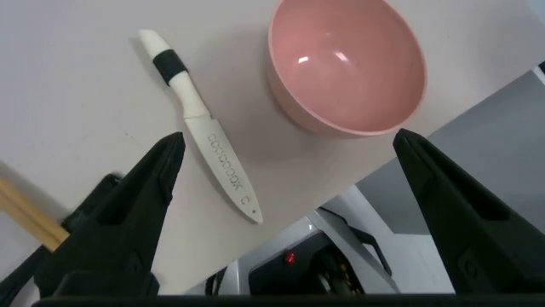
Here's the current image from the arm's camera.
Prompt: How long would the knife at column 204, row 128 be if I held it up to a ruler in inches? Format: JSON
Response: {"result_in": 8.2}

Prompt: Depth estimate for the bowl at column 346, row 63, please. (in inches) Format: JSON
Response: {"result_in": 12.1}

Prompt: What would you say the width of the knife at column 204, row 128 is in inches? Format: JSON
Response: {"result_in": 1.1}

